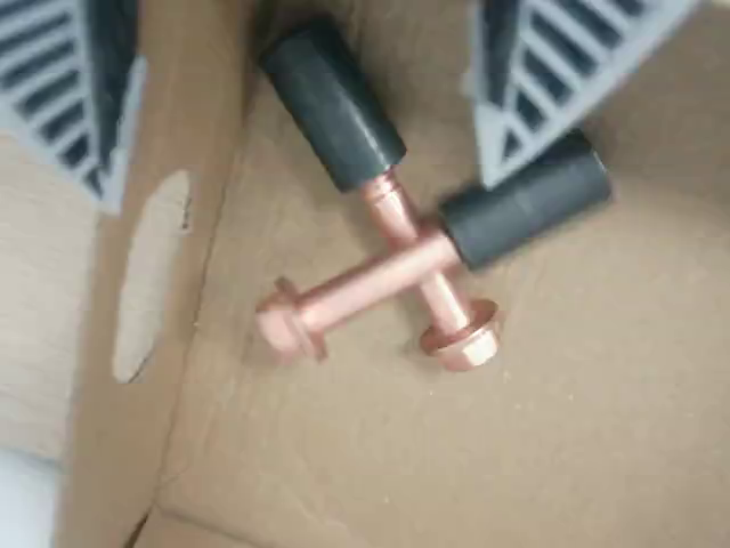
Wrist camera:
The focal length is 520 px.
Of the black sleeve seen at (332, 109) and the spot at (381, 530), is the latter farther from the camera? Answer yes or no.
Yes.

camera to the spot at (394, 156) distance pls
13.5 cm.

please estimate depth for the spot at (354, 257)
16.1 cm.

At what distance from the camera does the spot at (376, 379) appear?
17.1 cm.

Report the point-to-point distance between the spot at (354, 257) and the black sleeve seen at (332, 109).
4.8 cm.

